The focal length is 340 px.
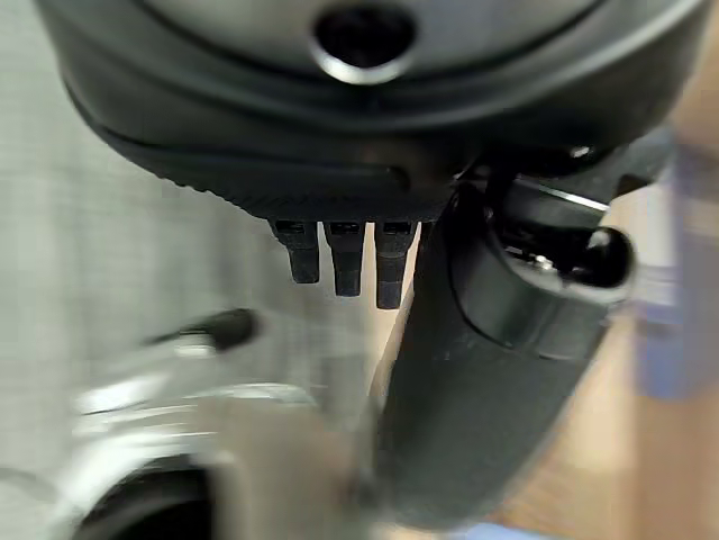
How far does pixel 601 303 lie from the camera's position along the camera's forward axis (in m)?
0.05

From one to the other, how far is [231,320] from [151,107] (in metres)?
0.59

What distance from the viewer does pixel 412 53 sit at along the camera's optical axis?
44 millimetres

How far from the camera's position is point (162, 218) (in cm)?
57.6

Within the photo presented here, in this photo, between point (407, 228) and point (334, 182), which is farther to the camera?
point (407, 228)

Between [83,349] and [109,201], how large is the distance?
23.4cm

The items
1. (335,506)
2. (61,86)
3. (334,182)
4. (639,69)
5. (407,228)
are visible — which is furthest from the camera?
(61,86)

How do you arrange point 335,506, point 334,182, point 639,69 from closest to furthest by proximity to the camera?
1. point 639,69
2. point 334,182
3. point 335,506

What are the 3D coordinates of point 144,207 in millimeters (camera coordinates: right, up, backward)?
(-381, 125, -565)

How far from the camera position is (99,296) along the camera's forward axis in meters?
0.54

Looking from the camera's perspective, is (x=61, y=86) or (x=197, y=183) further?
(x=61, y=86)

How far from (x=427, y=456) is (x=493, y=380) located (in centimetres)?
2.5

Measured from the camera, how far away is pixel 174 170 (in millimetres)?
63

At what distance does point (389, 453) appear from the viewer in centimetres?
8.1

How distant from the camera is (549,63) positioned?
4.3cm

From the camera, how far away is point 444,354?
64 millimetres

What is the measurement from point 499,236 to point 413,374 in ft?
0.11

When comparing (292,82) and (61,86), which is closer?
(292,82)

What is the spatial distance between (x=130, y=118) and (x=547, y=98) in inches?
2.41

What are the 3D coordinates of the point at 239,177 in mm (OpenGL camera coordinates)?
(-25, 19, -63)

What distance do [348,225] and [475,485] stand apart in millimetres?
87

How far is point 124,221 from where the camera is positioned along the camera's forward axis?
55.2cm

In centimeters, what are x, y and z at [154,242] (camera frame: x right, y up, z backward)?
(-36.9, 6.8, -57.1)
